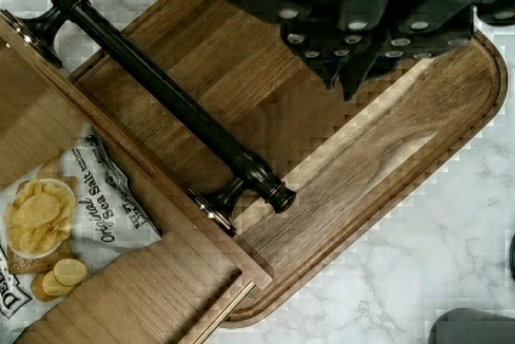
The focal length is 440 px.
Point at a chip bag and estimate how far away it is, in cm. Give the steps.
Position in the image: (36, 237)
Opposite edges: (6, 190), (73, 287)
Apparent size = sqrt((73 - 6)**2 + (287 - 190)**2) = 118 px
Physical size ~ 10.4 cm
Distance = focal length * physical size / apparent size = 440 * 10.4 / 118 = 38.8 cm
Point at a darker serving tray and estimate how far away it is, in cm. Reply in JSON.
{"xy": [386, 151], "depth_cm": 43.2}
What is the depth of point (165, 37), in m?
0.457
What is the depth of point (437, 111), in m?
0.435
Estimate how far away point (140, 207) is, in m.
0.412
